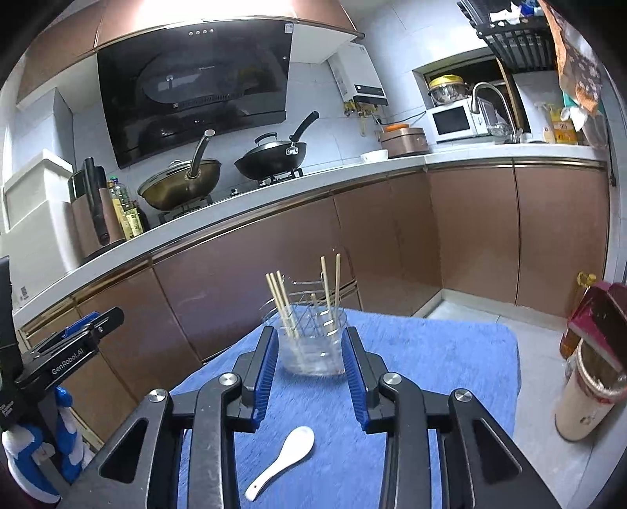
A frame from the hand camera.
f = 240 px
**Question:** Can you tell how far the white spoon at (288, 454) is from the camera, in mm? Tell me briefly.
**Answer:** About 256 millimetres from the camera.

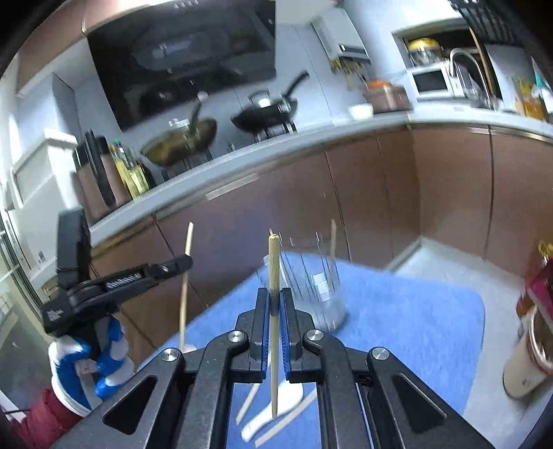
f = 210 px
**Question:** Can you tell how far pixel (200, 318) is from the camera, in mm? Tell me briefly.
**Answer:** About 522 millimetres from the camera.

